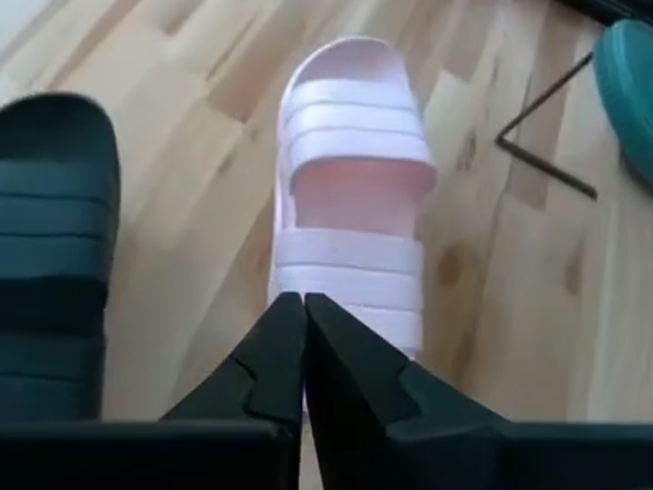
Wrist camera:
Quick sanity check: is the pink slide at [354, 177] closer than 0.15 m to the end effector tips? Format: JSON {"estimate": false}
How far ahead of the fingertips is the black slide at [12, 267], measured along the gripper's pointing direction (m)? Format: JSON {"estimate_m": 0.124}
Could you work out how far sideways the hand must move to line up with the black slide at [12, 267] (m)? Format: JSON Count right as positive. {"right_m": -0.128}
